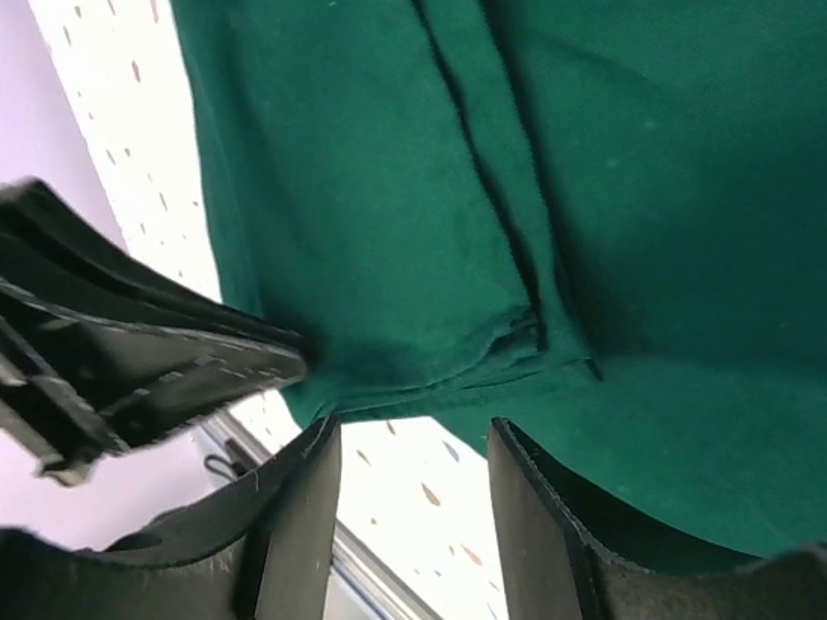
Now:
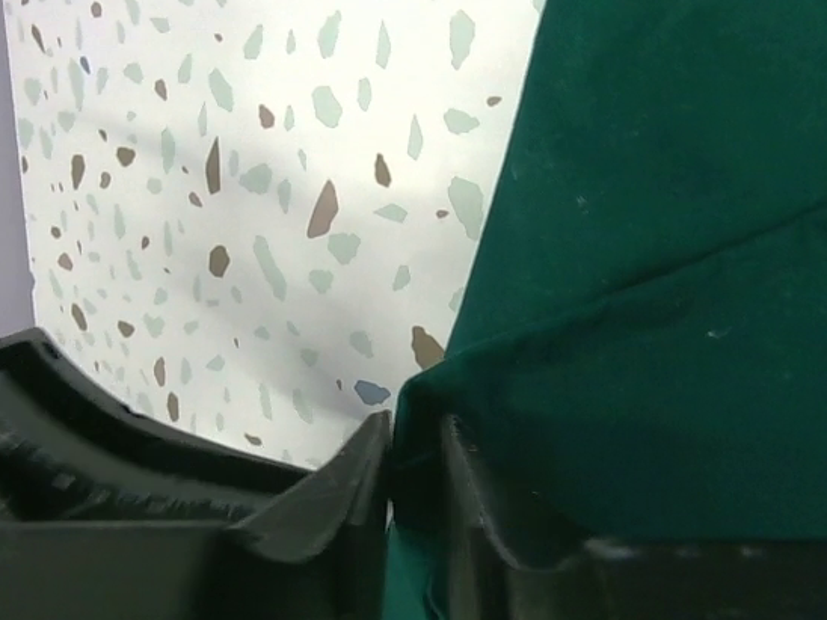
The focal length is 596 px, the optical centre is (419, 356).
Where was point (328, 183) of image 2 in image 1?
out of view
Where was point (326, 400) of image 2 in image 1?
hidden
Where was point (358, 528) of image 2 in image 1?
on the gripper
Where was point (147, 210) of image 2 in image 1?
[103, 51]
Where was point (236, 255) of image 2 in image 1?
[141, 61]
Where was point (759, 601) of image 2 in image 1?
on the gripper
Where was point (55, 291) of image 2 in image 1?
[99, 143]
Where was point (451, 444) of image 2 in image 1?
on the gripper
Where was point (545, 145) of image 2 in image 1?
out of view
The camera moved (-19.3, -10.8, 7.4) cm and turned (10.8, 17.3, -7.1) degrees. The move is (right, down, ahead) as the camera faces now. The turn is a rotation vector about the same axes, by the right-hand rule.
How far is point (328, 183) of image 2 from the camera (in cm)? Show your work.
In image 1: out of view, so can't triangulate
Estimated depth ≈ 24.1 cm
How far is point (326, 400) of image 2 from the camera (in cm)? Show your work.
In image 1: hidden, so can't triangulate
Estimated depth ≈ 27.5 cm
